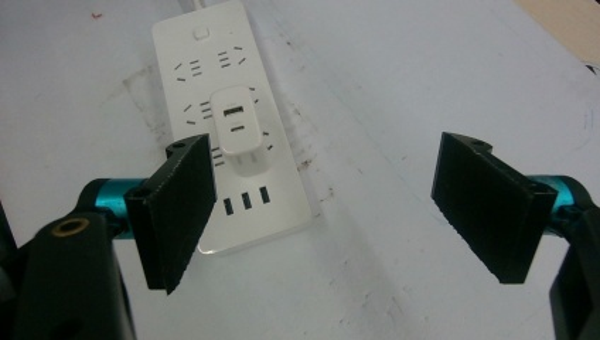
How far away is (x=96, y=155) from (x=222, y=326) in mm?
187

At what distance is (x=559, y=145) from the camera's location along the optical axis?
0.838 ft

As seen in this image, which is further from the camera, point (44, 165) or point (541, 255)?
point (44, 165)

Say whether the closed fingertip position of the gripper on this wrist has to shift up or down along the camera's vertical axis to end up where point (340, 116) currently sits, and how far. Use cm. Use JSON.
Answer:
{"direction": "up", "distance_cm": 5.3}

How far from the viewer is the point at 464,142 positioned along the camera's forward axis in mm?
95

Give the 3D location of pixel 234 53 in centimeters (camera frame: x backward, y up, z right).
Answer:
(-26.4, 10.0, -5.6)

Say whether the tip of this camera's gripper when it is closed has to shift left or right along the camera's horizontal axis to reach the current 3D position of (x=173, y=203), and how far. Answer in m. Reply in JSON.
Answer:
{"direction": "left", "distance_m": 0.043}

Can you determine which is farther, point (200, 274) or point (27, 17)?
point (27, 17)

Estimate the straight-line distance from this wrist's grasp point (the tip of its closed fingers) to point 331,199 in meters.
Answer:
0.143

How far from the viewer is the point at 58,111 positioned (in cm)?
29.1

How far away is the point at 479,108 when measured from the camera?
0.883 feet

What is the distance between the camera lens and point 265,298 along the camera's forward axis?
23.4 centimetres

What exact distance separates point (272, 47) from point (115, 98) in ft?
0.518

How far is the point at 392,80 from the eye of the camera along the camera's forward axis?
28.2 centimetres

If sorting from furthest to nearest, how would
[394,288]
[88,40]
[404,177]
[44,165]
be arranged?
[88,40] > [44,165] > [404,177] > [394,288]

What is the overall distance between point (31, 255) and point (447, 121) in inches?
11.11

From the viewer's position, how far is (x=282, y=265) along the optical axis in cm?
24.0

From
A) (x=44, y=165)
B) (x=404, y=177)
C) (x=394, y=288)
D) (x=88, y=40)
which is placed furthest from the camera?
(x=88, y=40)

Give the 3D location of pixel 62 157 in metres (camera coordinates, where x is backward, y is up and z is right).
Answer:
(-0.276, 0.010, -0.214)

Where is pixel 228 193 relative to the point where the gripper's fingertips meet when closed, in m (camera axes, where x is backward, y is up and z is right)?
(-0.116, -0.011, -0.062)

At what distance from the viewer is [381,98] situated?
0.908 feet

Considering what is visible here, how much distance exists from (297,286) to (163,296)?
105mm

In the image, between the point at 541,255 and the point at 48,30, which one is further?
the point at 48,30

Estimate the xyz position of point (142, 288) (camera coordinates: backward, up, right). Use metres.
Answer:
(-0.241, -0.093, -0.124)

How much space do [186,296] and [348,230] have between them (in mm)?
137

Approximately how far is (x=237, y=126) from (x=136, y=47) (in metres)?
0.169

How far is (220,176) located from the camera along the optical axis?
233 millimetres
